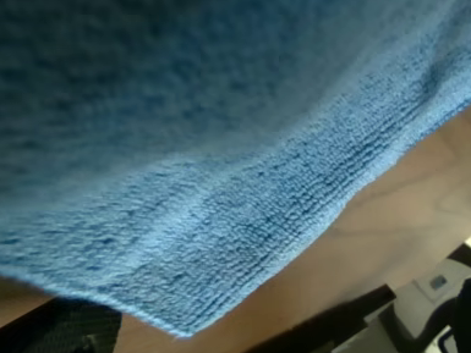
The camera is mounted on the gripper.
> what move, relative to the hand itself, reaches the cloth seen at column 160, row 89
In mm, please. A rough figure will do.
left: 17 / up: 55 / back: 13
